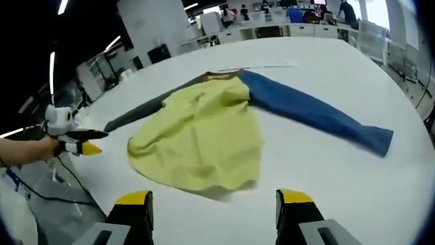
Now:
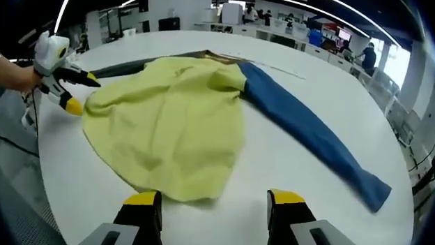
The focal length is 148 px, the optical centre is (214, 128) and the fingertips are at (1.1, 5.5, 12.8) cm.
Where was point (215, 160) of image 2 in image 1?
[247, 157]
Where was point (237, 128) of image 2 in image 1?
[254, 130]
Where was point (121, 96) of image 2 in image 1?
[158, 134]
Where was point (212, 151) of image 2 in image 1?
[242, 152]
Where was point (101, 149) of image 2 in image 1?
[159, 177]
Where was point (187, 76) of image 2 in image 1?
[203, 102]
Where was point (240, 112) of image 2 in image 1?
[252, 117]
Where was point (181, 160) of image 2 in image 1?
[224, 165]
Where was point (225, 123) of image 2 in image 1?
[245, 129]
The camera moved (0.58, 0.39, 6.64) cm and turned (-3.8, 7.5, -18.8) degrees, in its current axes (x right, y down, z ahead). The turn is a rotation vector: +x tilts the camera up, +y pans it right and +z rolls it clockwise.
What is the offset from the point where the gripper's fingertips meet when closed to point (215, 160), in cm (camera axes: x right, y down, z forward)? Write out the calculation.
In image 1: (247, 157)
Lens distortion: small
Without the rotation = (247, 157) rotated by (3.8, -7.5, 18.8) degrees = (218, 152)
Disparity in y = 152 - 160 = -8 px, too small to triangulate
Depth by eye: about 15.1 cm
Right of the camera = (x - centre x) * depth / focal length = (215 - 214) * 15.1 / 148 = 0.1 cm
Down from the camera = (y - centre y) * depth / focal length = (160 - 128) * 15.1 / 148 = 3.3 cm
From the fingertips = (right, down, depth) - fingertips = (0.1, 3.3, 15.1) - (1.1, 5.5, 12.8) = (-1.0, -2.2, 2.3) cm
Between the fingers? no
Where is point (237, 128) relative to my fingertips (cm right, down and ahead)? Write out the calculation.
In image 1: (254, 130)
Lens distortion: small
Without the rotation = (254, 130) rotated by (3.8, -7.5, 18.8) degrees = (233, 130)
Disparity in x = 233 - 237 = -4 px, too small to triangulate
Depth by eye: about 18.5 cm
Right of the camera = (x - centre x) * depth / focal length = (237 - 214) * 18.5 / 148 = 2.9 cm
Down from the camera = (y - centre y) * depth / focal length = (128 - 128) * 18.5 / 148 = 0.0 cm
From the fingertips = (right, down, depth) - fingertips = (2.9, 0.0, 18.5) - (1.1, 5.5, 12.8) = (1.8, -5.5, 5.7) cm
Between the fingers? no
